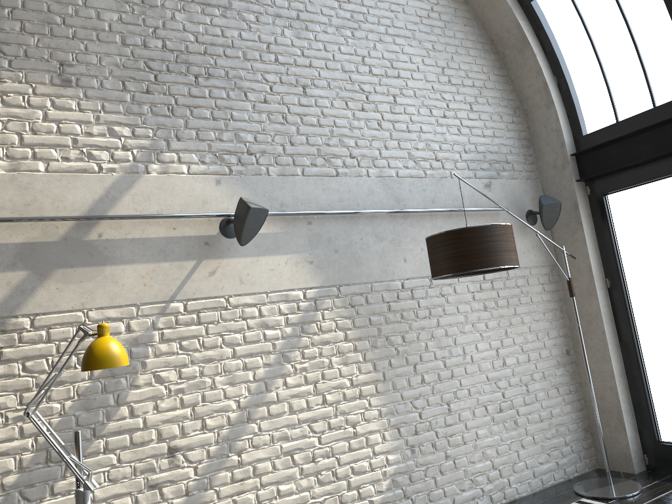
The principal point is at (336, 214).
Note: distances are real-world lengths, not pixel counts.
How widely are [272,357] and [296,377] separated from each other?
210 mm

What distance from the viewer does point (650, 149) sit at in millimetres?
4515

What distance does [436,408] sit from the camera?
13.8ft

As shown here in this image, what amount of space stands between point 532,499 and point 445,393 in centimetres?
104

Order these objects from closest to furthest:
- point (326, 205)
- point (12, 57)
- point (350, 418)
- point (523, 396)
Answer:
point (12, 57) → point (350, 418) → point (326, 205) → point (523, 396)

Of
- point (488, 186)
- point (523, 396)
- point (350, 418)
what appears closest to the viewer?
point (350, 418)

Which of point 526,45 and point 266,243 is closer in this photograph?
point 266,243

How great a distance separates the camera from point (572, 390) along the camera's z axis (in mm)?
4919

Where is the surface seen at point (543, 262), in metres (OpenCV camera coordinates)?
(1.82, 0.42, 5.10)

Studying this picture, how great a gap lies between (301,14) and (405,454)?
329cm

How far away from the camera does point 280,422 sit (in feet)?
11.9

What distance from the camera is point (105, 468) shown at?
3098 mm

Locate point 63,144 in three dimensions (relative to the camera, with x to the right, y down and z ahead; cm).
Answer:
(-158, -41, 336)

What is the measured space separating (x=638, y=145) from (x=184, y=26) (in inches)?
140

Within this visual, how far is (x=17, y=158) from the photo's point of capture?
3.23 metres

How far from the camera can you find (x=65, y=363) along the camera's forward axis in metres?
2.66

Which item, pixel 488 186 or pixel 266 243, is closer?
pixel 266 243

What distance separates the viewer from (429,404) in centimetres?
418

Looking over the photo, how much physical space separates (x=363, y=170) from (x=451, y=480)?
2320 millimetres

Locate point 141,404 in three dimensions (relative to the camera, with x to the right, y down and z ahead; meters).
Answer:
(-1.09, 1.07, 3.25)

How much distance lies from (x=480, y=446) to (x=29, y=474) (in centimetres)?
300

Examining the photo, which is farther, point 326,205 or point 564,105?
point 564,105

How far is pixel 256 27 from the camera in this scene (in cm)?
419
